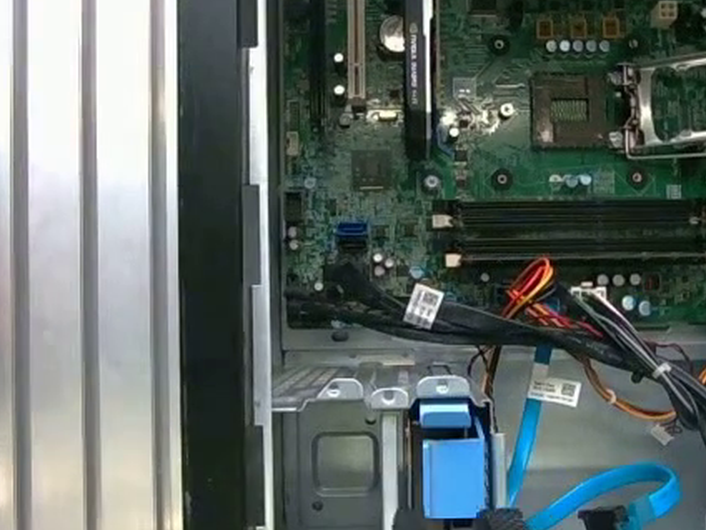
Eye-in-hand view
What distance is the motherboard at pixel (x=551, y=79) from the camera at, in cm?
36 centimetres
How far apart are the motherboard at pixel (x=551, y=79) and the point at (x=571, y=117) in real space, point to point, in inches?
1 inch
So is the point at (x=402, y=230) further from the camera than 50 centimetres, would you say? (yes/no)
No
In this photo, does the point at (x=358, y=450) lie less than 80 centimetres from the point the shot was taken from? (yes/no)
Yes
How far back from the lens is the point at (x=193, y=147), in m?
0.21 metres
